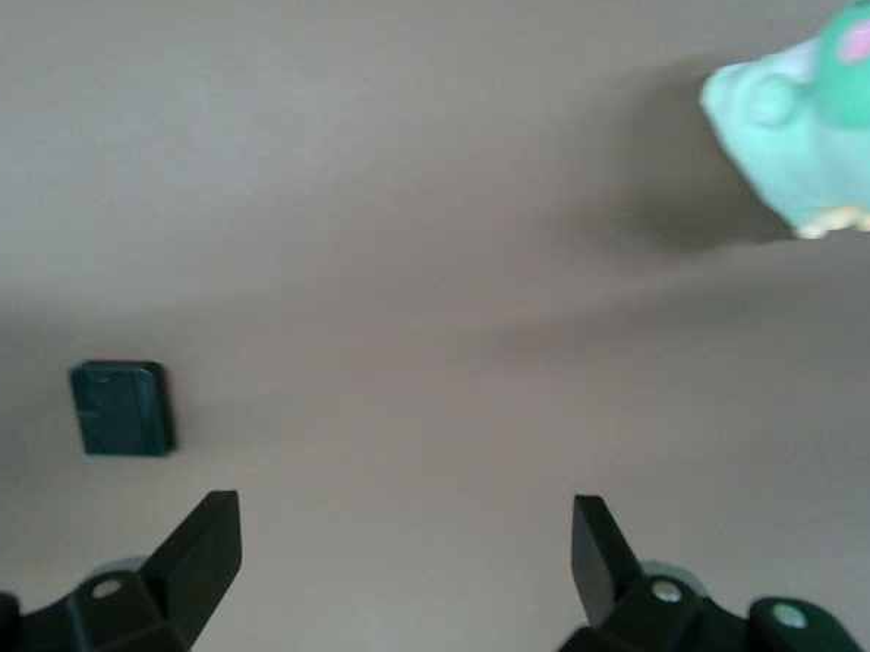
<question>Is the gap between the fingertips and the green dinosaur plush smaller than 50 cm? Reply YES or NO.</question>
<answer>YES</answer>
